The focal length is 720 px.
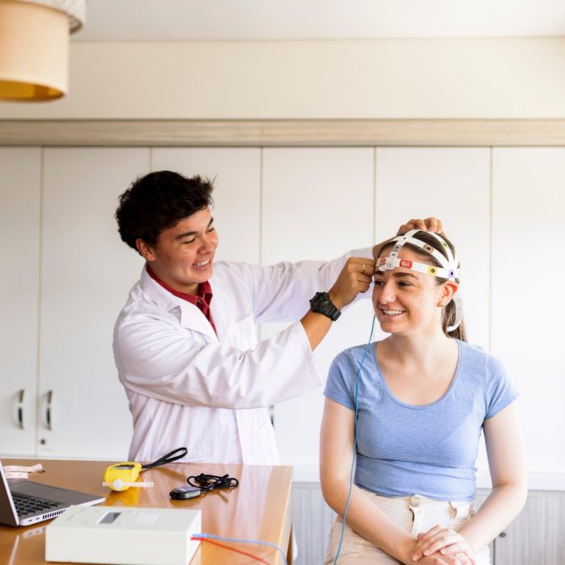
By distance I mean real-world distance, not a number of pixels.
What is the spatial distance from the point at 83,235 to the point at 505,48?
86.8 inches

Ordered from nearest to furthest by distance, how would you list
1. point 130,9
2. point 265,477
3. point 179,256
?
point 265,477
point 179,256
point 130,9

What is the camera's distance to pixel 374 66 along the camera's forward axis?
3.37 m

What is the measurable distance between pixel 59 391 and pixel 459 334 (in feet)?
7.09

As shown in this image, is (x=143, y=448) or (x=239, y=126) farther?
(x=239, y=126)

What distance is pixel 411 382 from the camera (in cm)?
195

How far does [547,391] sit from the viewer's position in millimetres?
3352

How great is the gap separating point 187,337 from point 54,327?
173 centimetres

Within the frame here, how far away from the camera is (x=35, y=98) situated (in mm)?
1297

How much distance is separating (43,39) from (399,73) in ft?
8.12

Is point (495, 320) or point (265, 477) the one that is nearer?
point (265, 477)

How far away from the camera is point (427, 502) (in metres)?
1.83

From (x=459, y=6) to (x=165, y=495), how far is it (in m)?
2.36

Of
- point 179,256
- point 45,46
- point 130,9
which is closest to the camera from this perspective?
point 45,46

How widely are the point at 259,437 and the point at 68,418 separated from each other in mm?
1727

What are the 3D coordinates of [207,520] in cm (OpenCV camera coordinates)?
(-15, 48, 146)

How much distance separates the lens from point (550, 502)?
3256 millimetres

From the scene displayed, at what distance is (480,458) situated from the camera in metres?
3.33

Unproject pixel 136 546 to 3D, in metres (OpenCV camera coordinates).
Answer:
(-0.25, 0.45, 1.23)

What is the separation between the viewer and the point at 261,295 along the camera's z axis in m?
2.46

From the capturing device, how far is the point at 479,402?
190 centimetres

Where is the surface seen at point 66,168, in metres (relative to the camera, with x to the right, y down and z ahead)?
(-1.07, -0.56, 3.54)

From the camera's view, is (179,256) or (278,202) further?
(278,202)
